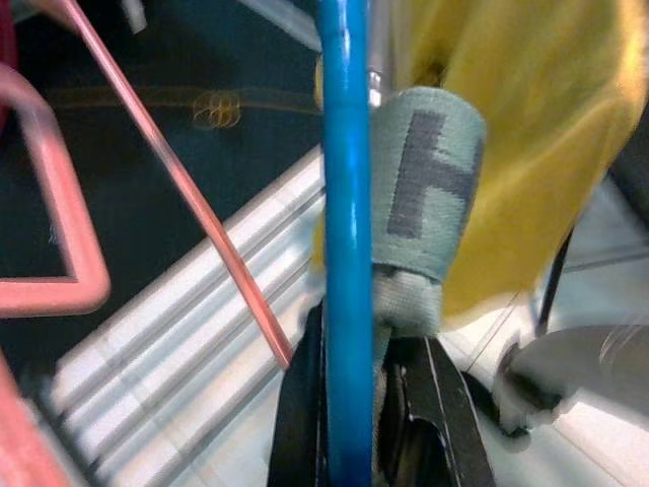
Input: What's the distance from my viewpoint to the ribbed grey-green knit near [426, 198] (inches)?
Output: Somewhere near 3 in.
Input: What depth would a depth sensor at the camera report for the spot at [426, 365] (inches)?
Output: The spot at [426, 365] sits about 3 in away.
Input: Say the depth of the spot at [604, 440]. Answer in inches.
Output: About 28 in from the camera.
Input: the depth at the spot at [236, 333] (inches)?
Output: Looks like 32 in.
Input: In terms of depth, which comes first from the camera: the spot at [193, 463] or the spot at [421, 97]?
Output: That would be the spot at [421, 97].
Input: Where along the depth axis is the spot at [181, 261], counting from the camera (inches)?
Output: Depth: 35 in.
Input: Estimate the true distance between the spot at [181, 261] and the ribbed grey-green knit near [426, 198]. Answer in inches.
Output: roughly 34 in
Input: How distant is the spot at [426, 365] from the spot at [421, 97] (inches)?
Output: approx 2 in
